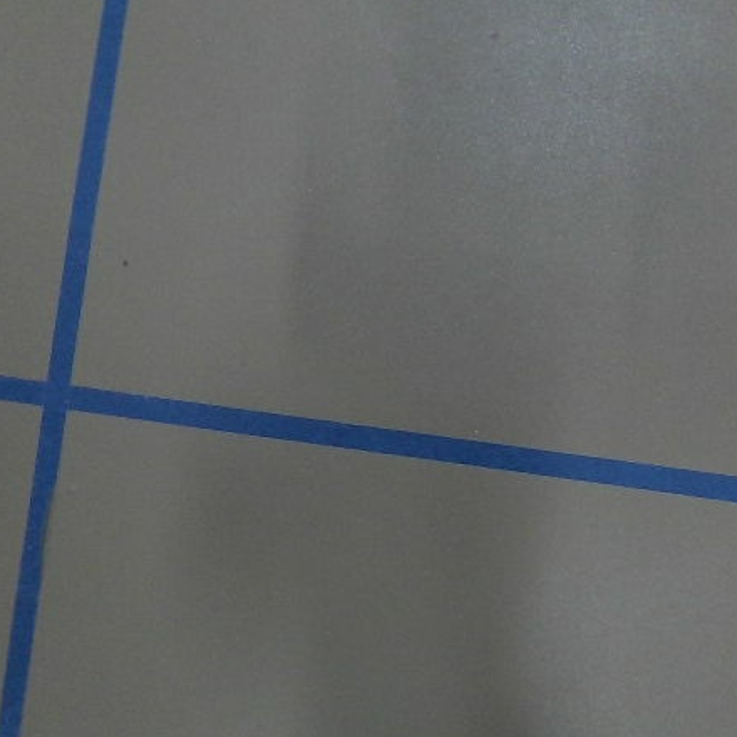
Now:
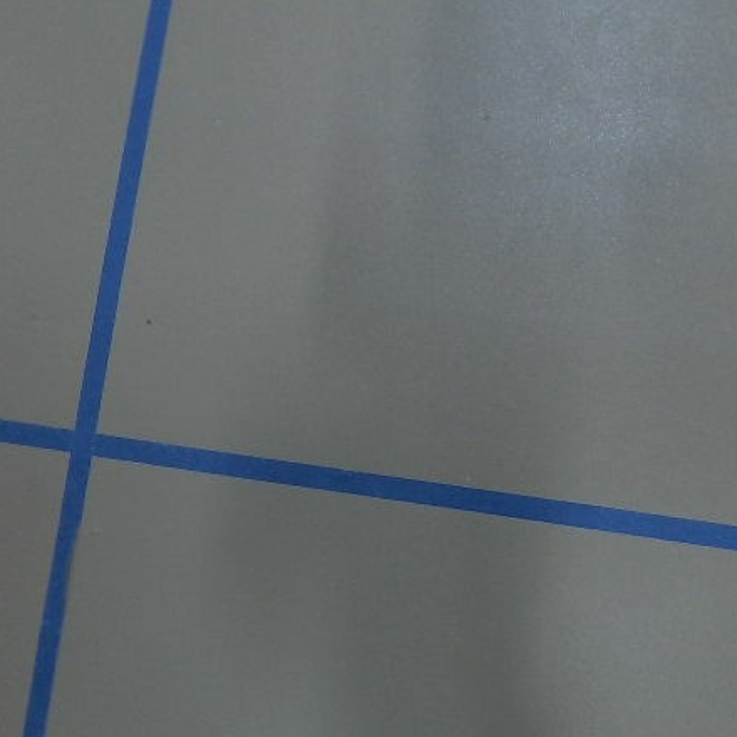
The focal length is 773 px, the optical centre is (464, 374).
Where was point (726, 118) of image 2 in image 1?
out of view
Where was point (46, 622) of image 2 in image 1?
[21, 588]
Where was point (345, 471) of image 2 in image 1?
[342, 424]
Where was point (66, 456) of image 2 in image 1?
[39, 410]
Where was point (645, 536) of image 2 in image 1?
[666, 492]
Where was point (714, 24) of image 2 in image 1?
out of view
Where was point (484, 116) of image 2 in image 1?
[491, 34]
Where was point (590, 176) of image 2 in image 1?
[607, 100]
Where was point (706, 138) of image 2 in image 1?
[734, 57]
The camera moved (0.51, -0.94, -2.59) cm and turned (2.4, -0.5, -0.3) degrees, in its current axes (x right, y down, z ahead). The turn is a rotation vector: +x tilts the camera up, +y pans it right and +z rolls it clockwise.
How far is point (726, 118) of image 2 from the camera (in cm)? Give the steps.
Match in image 1: out of view, so can't triangulate
Estimated depth: about 33.2 cm
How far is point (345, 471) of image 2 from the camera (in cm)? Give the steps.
Match in image 1: (342, 424)
Lens distortion: small
Without the rotation = (342, 424) rotated by (-2.4, 0.5, 0.3) degrees = (348, 456)
Disparity in y = 456 - 471 = -15 px
Pixels from centre = 456 - 374 = 82 px
Depth = (focal length * move down - pixels from centre * move ahead) / disparity = (773 * (-0.94) - 82 * (-2.59)) / (-15) = (-726.62 - (-212.38)) / (-15) = -514.24 / (-15) = 34.3 cm
